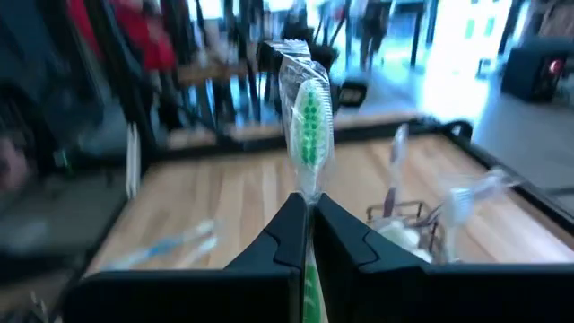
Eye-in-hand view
Measured in 3D, the distance from the wrapped green-bristled toothbrush at (308, 117) to the spot at (484, 231) is 46 cm.
From the spot at (551, 98) to the spot at (90, 177) it is 368 cm.
The z-distance from the camera to the wrapped green-bristled toothbrush at (308, 117) is 11 cm.
The camera is separated from the spot at (514, 142) by 217 cm.
The spot at (504, 48) has a depth from the camera of 362 cm.
Looking through the camera, the spot at (90, 177) is about 70 cm away.
The picture puts the spot at (484, 231) at a depth of 44 cm.
